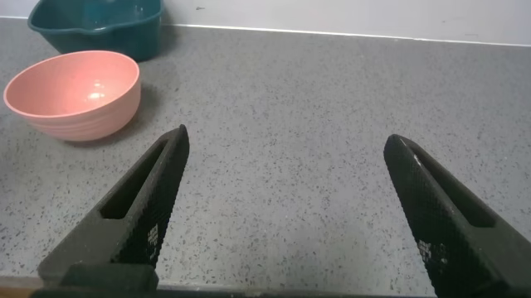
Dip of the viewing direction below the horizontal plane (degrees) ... 46 degrees
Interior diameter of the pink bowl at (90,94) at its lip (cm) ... 14 cm
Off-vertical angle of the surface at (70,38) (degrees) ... 18 degrees
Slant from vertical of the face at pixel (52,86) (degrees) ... 29 degrees
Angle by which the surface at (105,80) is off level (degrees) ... 58 degrees
